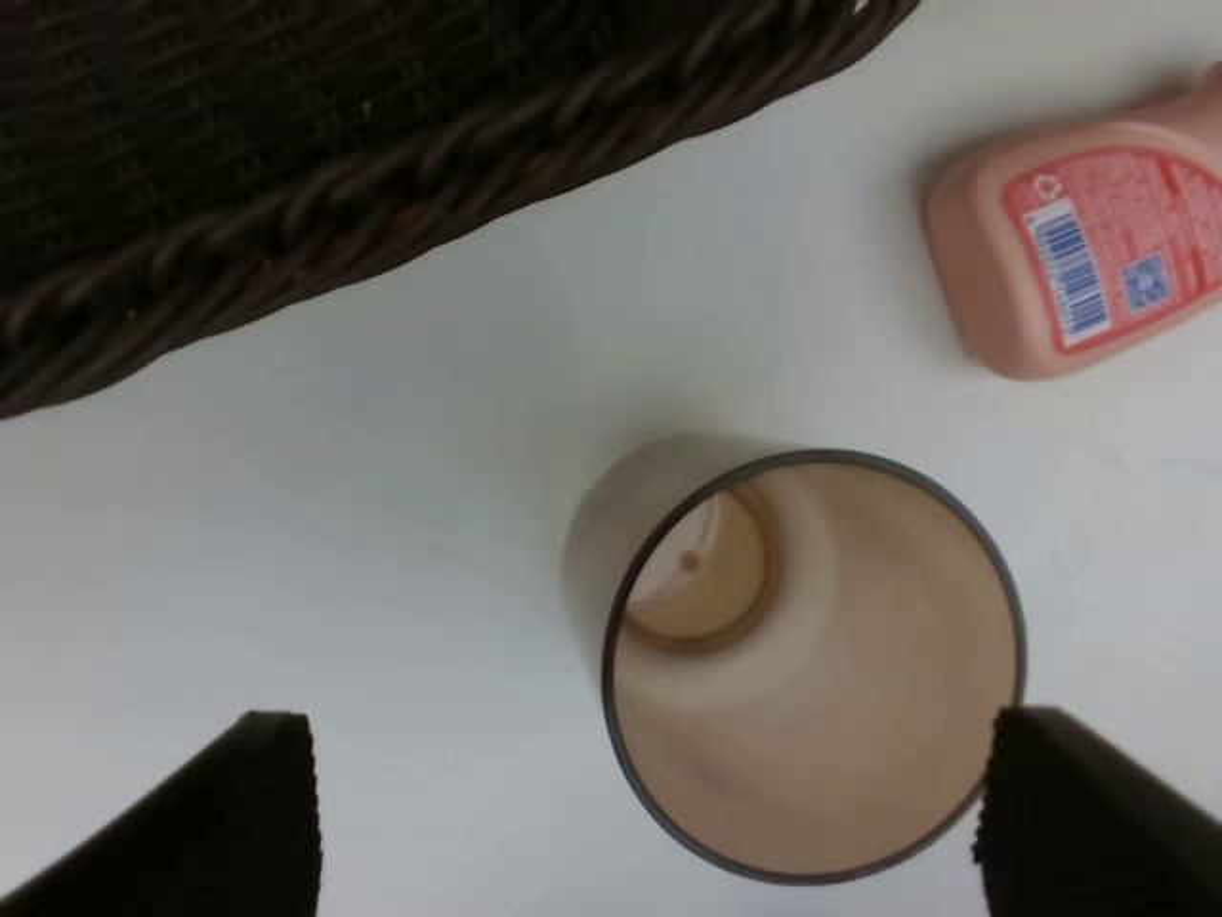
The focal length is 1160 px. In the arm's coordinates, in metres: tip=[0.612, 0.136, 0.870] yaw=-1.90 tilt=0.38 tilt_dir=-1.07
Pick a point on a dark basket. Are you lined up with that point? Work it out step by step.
Dark basket: at (287, 209)
Going straight down, the gripper lands at: (467, 522)
Offset right in the image ≈ -0.036 m
Offset up in the image ≈ 0.061 m
Image right, in the arm's axes = (cos(yaw), sin(yaw)) = (cos(-1.90), sin(-1.90)) = (-0.323, -0.946)
Image up, in the arm's axes = (-sin(yaw), cos(yaw)) = (0.946, -0.323)
Move = offset right × image right + offset up × image up = -0.036 × (-0.323, -0.946) + 0.061 × (0.946, -0.323) = (0.069, 0.014) m
New position = tip + move = (0.612, 0.136) + (0.069, 0.014) = (0.681, 0.150) m
Length of the move = √(0.069² + 0.014²) = 0.070 m
Lined up (within 0.02 m)? 0.070 ≥ 0.02, so no
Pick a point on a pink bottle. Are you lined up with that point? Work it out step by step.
Pink bottle: at (1081, 237)
Going straight down, the gripper lands at: (467, 522)
Offset right in the image ≈ 0.129 m
Offset up in the image ≈ 0.062 m
Image right, in the arm's axes = (cos(yaw), sin(yaw)) = (cos(-1.90), sin(-1.90)) = (-0.323, -0.946)
Image up, in the arm's axes = (-sin(yaw), cos(yaw)) = (0.946, -0.323)
Move = offset right × image right + offset up × image up = 0.129 × (-0.323, -0.946) + 0.062 × (0.946, -0.323) = (0.017, -0.142) m
New position = tip + move = (0.612, 0.136) + (0.017, -0.142) = (0.629, -0.006) m
Length of the move = √(0.017² + (-0.142)²) = 0.143 m
Lined up (within 0.02 m)? 0.143 ≥ 0.02, so no
